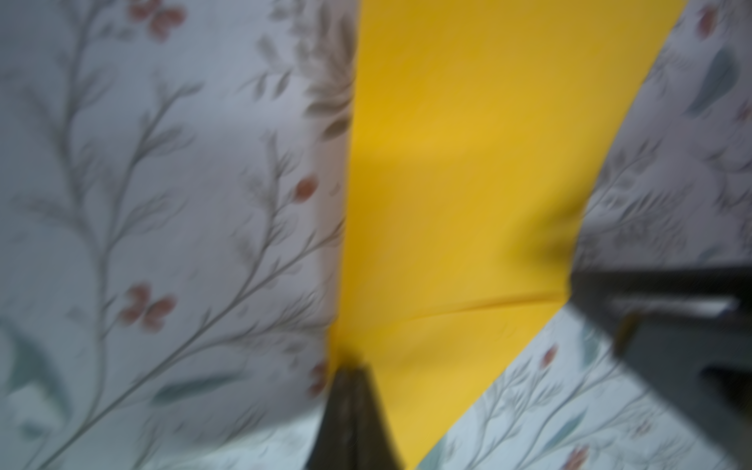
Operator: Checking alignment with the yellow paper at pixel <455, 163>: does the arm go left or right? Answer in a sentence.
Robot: That's right.
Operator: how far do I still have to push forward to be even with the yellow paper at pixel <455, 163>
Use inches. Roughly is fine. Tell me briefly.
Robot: About 1 in, forward only.
